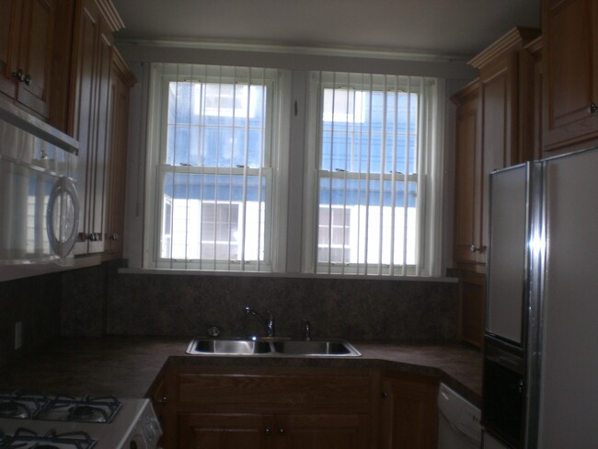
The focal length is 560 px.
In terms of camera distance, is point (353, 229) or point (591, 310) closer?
point (591, 310)

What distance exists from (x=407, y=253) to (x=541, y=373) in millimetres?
1691

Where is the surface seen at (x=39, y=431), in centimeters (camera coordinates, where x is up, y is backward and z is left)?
(-56, -152, 70)

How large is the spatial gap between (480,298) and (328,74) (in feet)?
5.03

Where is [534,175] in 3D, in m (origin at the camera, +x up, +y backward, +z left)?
(0.15, -1.68, -0.70)

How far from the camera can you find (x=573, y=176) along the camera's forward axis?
60.1 inches

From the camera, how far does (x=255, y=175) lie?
3258mm

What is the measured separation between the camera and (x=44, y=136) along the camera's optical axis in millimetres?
1505

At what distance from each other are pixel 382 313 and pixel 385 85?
4.35 feet

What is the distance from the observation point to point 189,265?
3.21 m

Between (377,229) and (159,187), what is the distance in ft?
4.16

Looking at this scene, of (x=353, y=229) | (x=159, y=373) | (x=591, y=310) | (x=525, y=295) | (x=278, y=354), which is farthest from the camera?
(x=353, y=229)

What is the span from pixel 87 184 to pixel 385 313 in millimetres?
1844

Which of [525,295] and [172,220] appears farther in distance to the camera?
[172,220]

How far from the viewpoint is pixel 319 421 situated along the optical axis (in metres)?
2.63

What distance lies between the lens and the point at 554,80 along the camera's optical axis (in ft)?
6.51

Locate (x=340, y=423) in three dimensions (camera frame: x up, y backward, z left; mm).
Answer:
(-934, -2646, -196)

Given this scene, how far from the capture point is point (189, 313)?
3197mm

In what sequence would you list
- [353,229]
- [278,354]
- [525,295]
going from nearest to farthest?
[525,295] → [278,354] → [353,229]

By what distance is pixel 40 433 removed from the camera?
1.51 metres

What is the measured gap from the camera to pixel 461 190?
10.4 ft

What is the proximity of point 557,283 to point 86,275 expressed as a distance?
2.41 metres

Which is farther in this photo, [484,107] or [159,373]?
[484,107]
